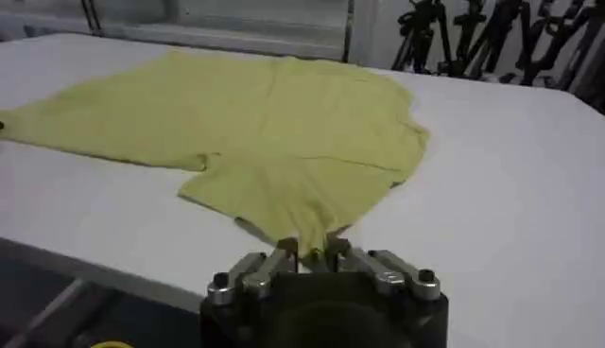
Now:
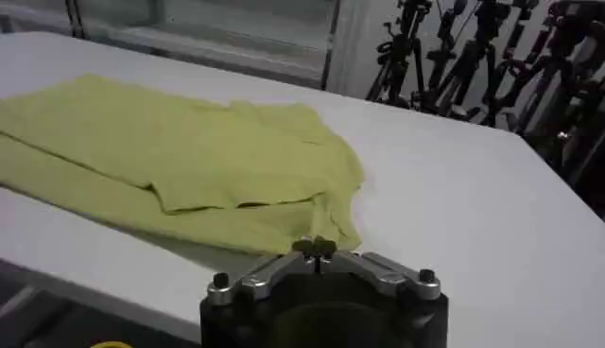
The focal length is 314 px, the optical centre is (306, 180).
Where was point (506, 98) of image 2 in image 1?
[543, 61]
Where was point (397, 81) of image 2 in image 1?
[422, 53]
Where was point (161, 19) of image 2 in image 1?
[176, 14]
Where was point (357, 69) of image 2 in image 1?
[378, 45]
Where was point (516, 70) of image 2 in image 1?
[554, 28]
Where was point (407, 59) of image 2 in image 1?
[432, 26]
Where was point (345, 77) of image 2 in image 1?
[365, 54]
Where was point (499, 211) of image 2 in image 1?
[562, 173]
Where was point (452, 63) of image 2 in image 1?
[481, 27]
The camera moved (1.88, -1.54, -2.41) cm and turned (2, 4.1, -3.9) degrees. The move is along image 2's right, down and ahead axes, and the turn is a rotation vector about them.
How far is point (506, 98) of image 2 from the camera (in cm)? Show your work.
Same point in image 1: (543, 61)
Lens distortion: small
With the camera's turn undone = (543, 61) rotated by (-2, -4.1, 3.9) degrees = (514, 93)
Disparity in x = 514 - 506 = 8 px, too small to triangulate
Estimated depth ≈ 130.7 cm
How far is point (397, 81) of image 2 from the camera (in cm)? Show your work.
Same point in image 1: (422, 53)
Lens distortion: small
With the camera's turn undone = (422, 53) rotated by (-2, -4.1, 3.9) degrees = (403, 76)
Disparity in x = 403 - 397 = 6 px, too small to triangulate
Estimated depth ≈ 109.3 cm
